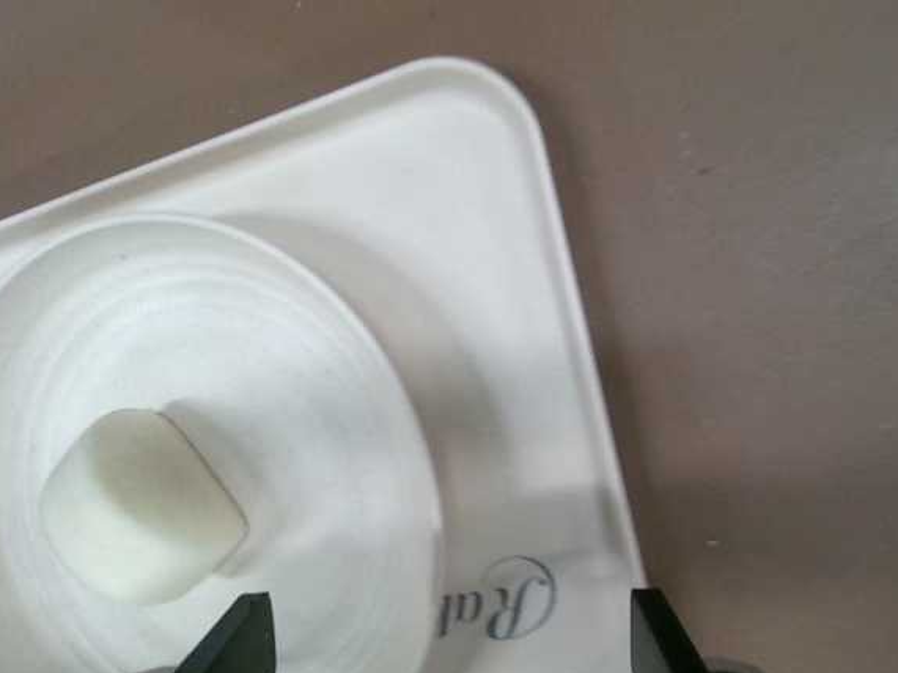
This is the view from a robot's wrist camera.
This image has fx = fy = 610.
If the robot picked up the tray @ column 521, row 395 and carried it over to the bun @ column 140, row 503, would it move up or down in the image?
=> down
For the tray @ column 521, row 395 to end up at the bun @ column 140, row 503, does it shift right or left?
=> left
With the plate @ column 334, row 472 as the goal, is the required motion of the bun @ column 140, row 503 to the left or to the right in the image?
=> right
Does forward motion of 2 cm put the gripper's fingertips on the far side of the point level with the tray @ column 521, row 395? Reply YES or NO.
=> NO
